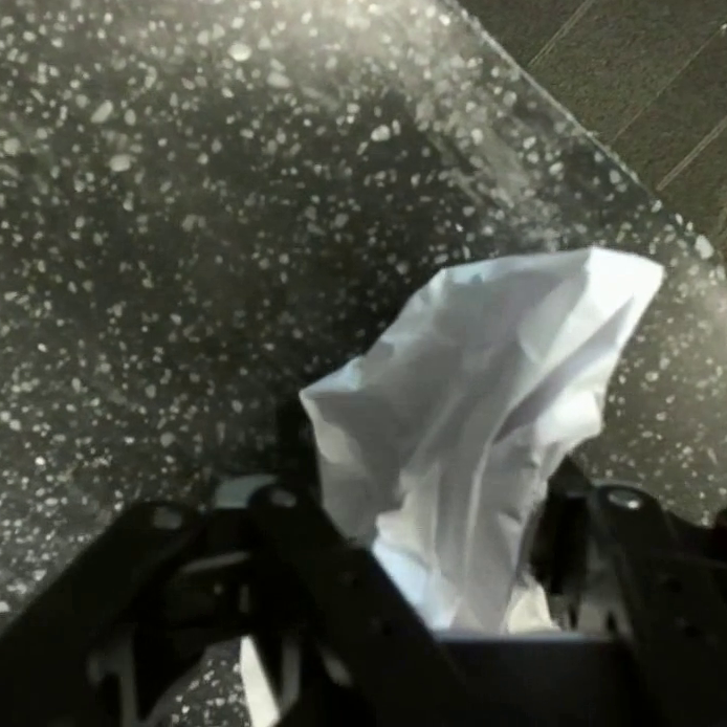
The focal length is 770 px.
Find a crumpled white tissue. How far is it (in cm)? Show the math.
Location: (486, 380)
Edge pixels: (360, 356), (567, 455)
Span in the image = √((567 − 360)² + (455 − 356)²) = 229 px
Actual span ≈ 4.5 cm
Distance = focal length × actual span ÷ span in the image = 770 × 4.5 ÷ 229 = 15.1 cm
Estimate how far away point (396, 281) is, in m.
0.160
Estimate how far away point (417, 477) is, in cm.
15.5
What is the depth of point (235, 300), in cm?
16.3
